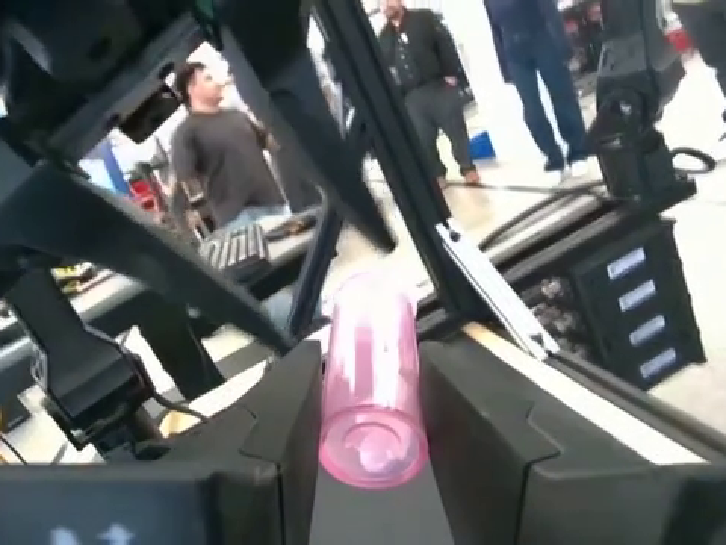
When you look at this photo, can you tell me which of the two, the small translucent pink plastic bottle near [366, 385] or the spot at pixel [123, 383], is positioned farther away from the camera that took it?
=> the spot at pixel [123, 383]
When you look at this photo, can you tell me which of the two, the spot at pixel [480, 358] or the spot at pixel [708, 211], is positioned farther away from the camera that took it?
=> the spot at pixel [708, 211]
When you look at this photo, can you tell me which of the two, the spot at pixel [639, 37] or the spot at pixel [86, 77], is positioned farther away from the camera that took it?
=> the spot at pixel [639, 37]
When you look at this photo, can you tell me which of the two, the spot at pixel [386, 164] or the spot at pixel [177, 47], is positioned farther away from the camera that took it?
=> the spot at pixel [386, 164]
